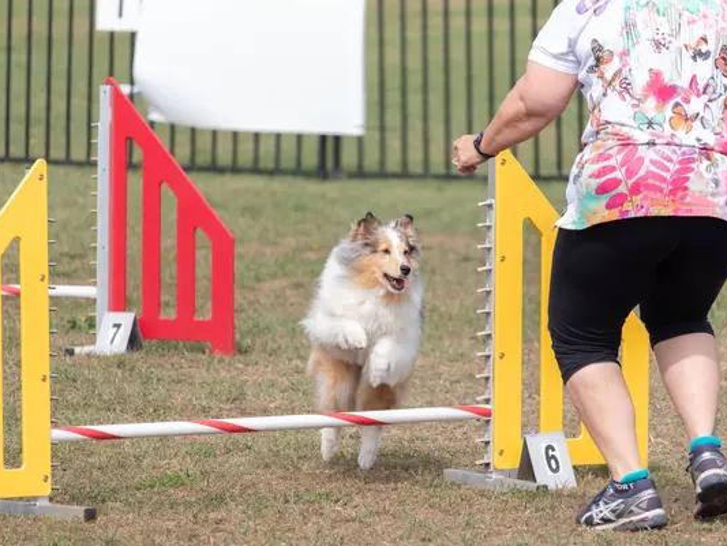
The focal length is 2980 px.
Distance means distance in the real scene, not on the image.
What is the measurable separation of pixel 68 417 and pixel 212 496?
2.82 m

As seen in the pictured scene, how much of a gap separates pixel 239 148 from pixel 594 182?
25.0 meters

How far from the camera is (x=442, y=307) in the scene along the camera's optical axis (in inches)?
739

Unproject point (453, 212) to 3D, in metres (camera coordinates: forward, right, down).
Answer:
(25.64, 0.77, -0.52)

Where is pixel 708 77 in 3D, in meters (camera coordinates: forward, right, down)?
(8.53, 0.99, -0.56)

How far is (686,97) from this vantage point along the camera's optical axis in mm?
8518

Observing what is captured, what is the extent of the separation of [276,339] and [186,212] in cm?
105

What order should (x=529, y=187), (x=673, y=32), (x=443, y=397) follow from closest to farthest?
1. (x=673, y=32)
2. (x=529, y=187)
3. (x=443, y=397)

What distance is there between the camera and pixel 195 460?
11.3 meters

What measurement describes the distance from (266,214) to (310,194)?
185 centimetres

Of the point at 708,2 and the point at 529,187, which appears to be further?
the point at 529,187

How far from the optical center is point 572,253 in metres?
8.86

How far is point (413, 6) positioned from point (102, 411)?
41.0m

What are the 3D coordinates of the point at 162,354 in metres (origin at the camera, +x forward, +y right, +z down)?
(15.89, -1.07, 0.43)

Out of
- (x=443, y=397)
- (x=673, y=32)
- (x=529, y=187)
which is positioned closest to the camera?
(x=673, y=32)

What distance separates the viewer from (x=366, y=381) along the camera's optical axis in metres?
11.8

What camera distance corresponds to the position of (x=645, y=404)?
1077 centimetres

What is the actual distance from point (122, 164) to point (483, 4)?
3614 centimetres

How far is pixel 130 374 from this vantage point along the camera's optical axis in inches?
576

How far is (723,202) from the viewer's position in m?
8.53

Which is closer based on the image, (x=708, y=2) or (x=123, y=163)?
(x=708, y=2)

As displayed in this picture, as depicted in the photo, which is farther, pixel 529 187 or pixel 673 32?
pixel 529 187

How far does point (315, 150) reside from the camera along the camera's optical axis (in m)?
33.4
